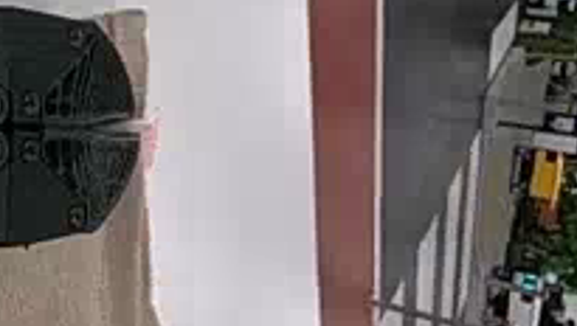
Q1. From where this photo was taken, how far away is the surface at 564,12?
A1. Depth: 864.8cm.

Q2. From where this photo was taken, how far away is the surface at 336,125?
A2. Depth: 275.4cm.

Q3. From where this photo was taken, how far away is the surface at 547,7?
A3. Depth: 862.0cm.

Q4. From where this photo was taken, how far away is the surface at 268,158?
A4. Depth: 40.3cm.

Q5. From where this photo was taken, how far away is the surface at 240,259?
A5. Depth: 39.5cm.

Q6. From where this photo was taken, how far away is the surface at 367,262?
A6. Depth: 353.6cm.

